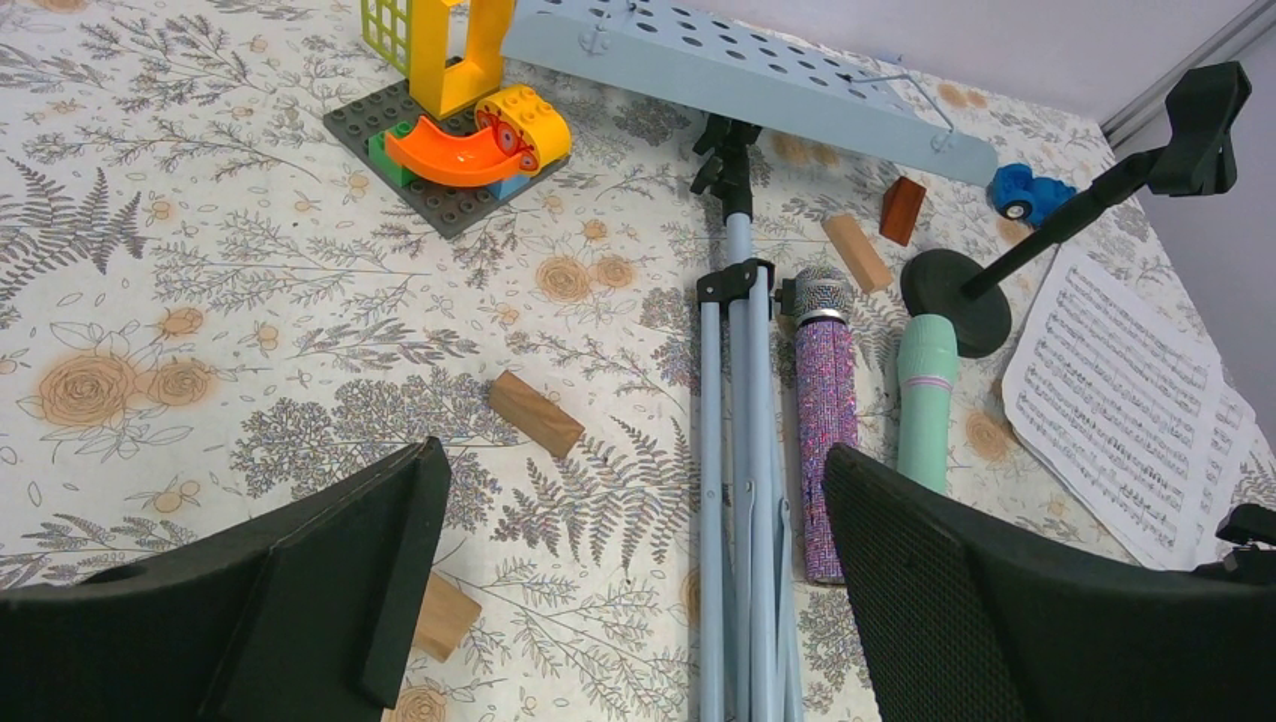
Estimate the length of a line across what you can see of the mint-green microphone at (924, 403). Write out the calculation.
Physical span ≈ 3.5 cm
Opposite edges: (902, 403), (950, 403)
Apparent span = 950 − 902 = 48 px
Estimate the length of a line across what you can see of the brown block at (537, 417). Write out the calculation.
Physical span ≈ 6.0 cm
Opposite edges: (492, 384), (573, 444)
Apparent span = √((573 − 492)² + (444 − 384)²) = 101 px
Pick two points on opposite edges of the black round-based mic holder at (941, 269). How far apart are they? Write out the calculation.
Physical span ≈ 10.7 cm
Opposite edges: (911, 261), (1005, 338)
Apparent span = √((1005 − 911)² + (338 − 261)²) = 122 px
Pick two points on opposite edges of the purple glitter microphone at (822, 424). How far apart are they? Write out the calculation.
Physical span ≈ 3.9 cm
Opposite edges: (799, 427), (856, 422)
Apparent span = √((856 − 799)² + (427 − 422)²) = 57 px
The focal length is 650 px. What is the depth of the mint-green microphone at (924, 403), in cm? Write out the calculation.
Depth = focal length × physical span / apparent span = 650 × 3.5 / 48 = 47.4 cm
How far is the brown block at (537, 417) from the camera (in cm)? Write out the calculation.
Depth = focal length × physical span / apparent span = 650 × 6.0 / 101 = 38.6 cm
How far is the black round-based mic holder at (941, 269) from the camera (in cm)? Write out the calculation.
Depth = focal length × physical span / apparent span = 650 × 10.7 / 122 = 57.0 cm
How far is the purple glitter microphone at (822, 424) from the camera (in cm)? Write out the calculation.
Depth = focal length × physical span / apparent span = 650 × 3.9 / 57 = 44.5 cm
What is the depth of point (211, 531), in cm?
32.8
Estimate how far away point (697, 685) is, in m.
0.370
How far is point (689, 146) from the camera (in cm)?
57.4
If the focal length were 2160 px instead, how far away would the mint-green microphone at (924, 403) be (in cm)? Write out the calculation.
Depth = focal length × physical span / apparent span = 2160 × 3.5 / 48 = 157.5 cm
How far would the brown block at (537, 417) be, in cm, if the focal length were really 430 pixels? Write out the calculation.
Depth = focal length × physical span / apparent span = 430 × 6.0 / 101 = 25.5 cm
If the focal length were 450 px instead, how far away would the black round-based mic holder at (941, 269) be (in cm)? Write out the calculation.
Depth = focal length × physical span / apparent span = 450 × 10.7 / 122 = 39.5 cm
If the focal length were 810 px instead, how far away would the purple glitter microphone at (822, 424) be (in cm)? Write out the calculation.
Depth = focal length × physical span / apparent span = 810 × 3.9 / 57 = 55.4 cm
